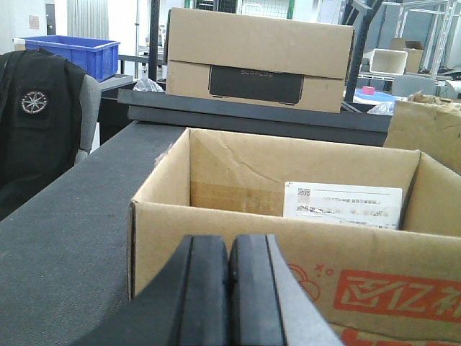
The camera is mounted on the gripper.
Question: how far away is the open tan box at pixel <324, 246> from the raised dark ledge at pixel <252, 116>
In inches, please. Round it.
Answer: 30 inches

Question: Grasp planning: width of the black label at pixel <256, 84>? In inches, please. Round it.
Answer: 3 inches

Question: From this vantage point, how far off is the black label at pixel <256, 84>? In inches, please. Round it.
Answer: 38 inches

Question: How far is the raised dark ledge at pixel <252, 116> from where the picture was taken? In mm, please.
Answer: 939 millimetres

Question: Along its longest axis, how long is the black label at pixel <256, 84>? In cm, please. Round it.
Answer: 25 centimetres

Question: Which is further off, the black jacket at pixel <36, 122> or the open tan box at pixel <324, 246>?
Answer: the black jacket

